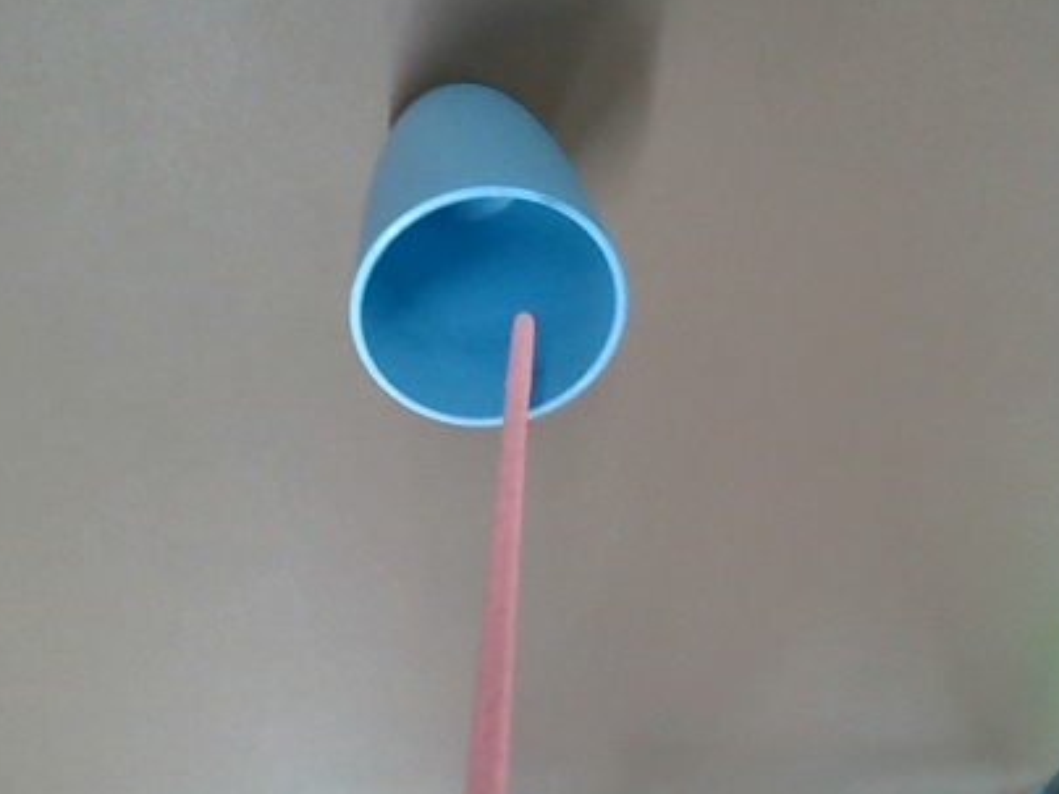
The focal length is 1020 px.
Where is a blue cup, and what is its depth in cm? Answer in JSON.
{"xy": [483, 234], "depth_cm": 34.7}
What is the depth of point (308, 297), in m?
0.385
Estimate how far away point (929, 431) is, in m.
0.479
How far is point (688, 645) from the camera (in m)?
0.569
